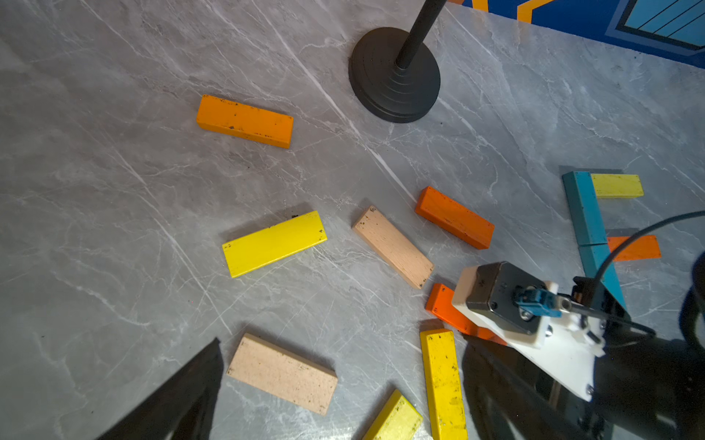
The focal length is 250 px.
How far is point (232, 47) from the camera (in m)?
0.269
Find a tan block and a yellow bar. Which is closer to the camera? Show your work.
Tan block: at (282, 374), depth ≈ 20.5 cm
Yellow bar: at (615, 185), depth ≈ 33.5 cm
Depths: 20.5 < 33.5
Closer to the camera: tan block
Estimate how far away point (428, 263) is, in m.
0.252
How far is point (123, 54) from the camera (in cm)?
24.2
